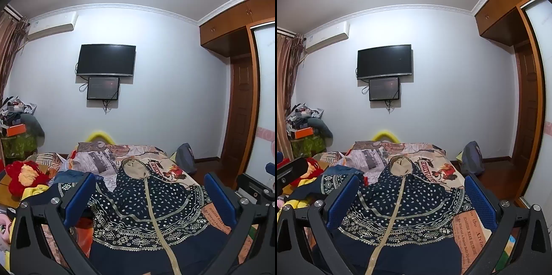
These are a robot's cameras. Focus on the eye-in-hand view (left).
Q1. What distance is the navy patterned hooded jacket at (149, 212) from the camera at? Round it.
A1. 0.44 metres

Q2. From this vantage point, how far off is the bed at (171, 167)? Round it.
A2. 0.87 metres

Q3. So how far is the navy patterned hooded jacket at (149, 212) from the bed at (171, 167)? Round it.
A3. 0.48 metres

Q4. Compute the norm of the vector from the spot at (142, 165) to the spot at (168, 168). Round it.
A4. 0.20 metres

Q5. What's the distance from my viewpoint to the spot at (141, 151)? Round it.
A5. 1.02 metres

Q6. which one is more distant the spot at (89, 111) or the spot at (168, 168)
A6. the spot at (89, 111)

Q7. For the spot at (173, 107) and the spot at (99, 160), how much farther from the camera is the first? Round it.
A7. 0.94 metres

